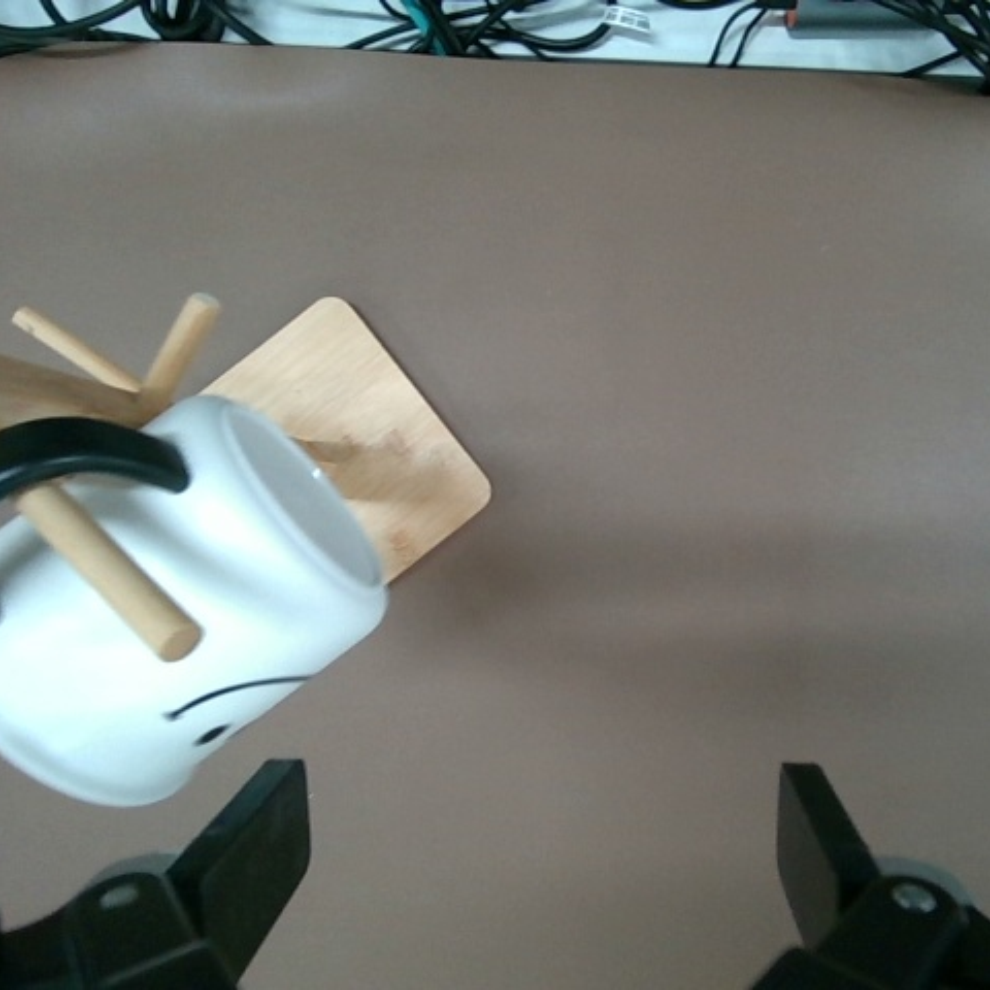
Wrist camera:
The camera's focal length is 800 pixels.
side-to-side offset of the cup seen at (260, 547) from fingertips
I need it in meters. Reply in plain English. Seen from the wrist camera, the cup seen at (260, 547) is offset from the fingertips by 0.074 m to the left.
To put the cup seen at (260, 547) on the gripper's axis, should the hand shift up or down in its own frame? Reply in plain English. In the gripper frame, pointing straight at the cup seen at (260, 547) requires the gripper to move up.
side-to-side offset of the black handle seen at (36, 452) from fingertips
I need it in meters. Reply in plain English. Seen from the wrist camera, the black handle seen at (36, 452) is offset from the fingertips by 0.111 m to the left.
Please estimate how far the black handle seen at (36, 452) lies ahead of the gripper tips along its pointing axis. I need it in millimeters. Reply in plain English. In the gripper's forward direction, the gap from the tips to the black handle seen at (36, 452) measures 14 mm.
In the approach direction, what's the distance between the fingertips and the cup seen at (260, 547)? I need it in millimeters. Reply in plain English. For the fingertips to be even with the cup seen at (260, 547), the arm must advance 41 mm.
